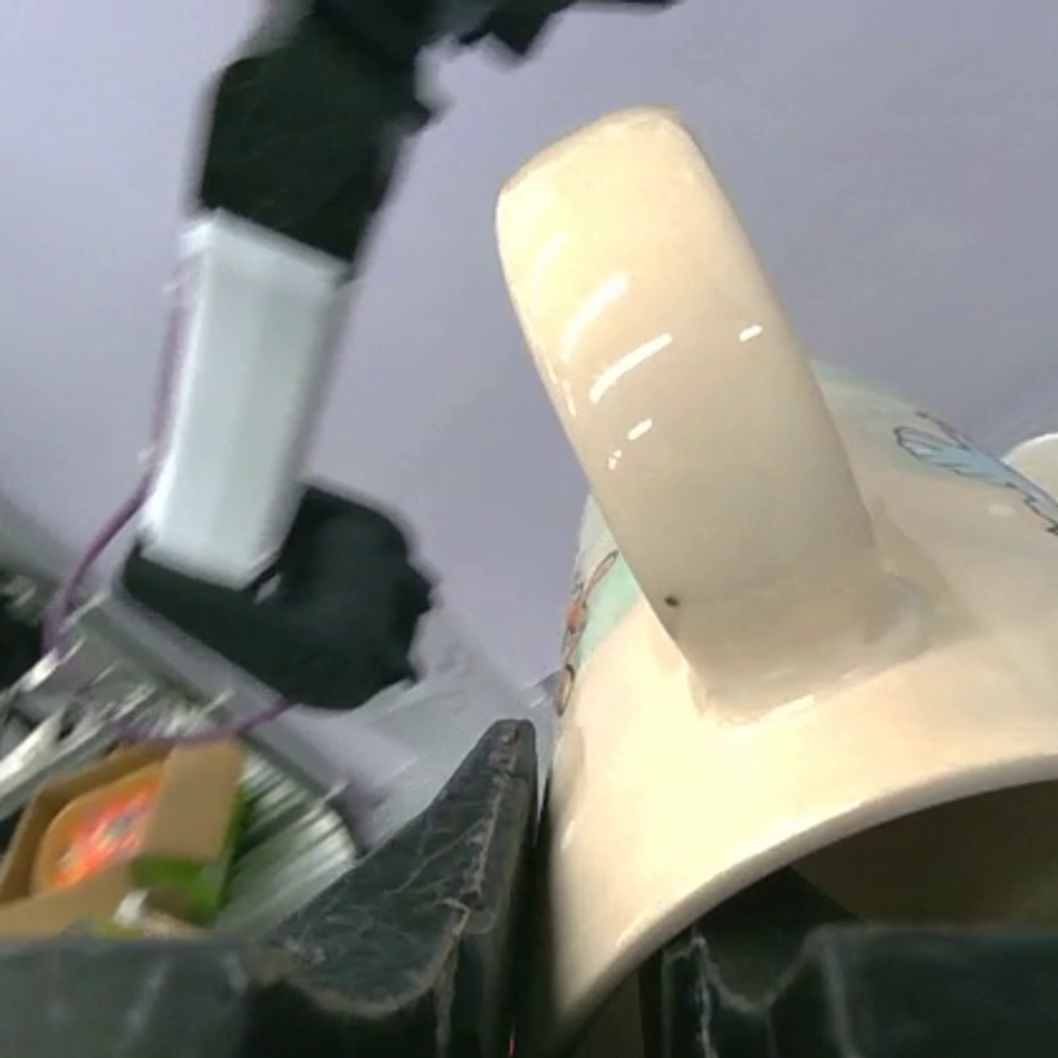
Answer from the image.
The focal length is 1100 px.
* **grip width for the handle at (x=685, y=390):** 1.8 cm
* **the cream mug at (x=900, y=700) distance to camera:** 8.2 cm
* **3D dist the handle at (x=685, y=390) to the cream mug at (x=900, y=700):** 2.8 cm
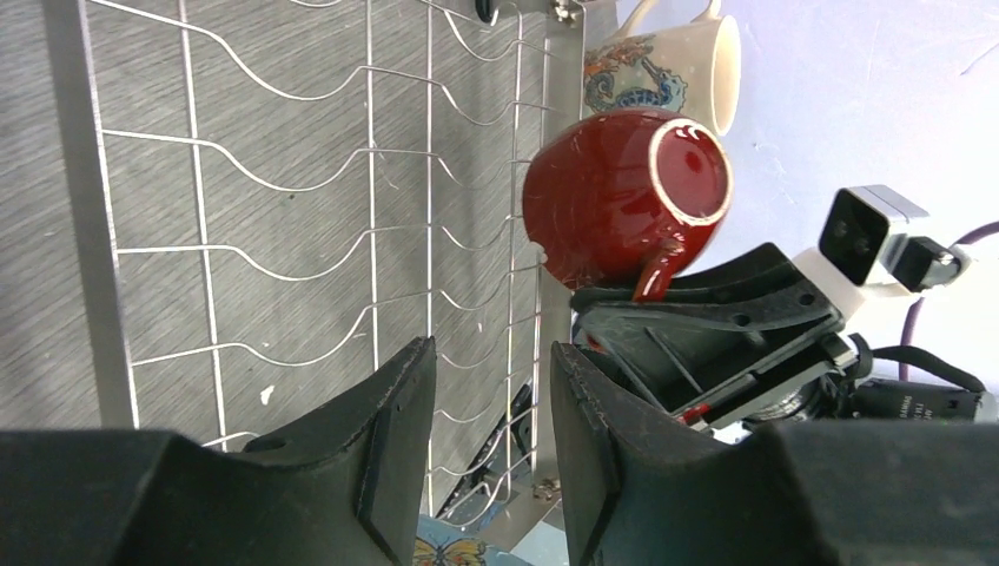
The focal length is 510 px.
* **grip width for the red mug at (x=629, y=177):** 10.8 cm
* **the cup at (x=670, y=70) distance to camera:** 40.7 cm
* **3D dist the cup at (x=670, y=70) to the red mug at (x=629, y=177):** 20.6 cm
